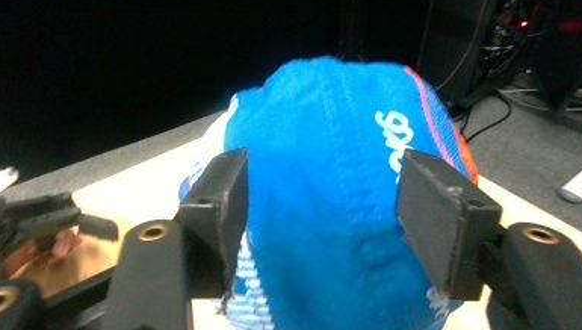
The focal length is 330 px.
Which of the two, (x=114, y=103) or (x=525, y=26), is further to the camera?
(x=525, y=26)

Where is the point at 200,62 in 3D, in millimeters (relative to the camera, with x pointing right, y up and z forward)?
(-336, 379, 1212)

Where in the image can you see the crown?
(327, 176)

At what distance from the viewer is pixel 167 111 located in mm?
1264

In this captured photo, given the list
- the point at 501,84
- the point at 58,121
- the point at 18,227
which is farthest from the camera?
the point at 501,84

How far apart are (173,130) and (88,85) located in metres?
0.377

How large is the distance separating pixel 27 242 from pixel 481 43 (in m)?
1.456

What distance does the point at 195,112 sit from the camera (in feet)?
4.368

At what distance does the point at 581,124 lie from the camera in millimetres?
1482

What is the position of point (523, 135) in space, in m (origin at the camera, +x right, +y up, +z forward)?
(1.041, 0.132, 1.456)

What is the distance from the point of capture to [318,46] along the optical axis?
143.1cm

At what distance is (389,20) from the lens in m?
1.359

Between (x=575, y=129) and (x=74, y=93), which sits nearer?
(x=74, y=93)

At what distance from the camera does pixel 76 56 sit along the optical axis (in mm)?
1000

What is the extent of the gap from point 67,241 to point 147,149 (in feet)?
3.498

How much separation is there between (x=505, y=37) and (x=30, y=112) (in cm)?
197.3

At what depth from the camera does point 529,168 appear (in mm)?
1299

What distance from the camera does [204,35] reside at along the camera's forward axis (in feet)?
3.802
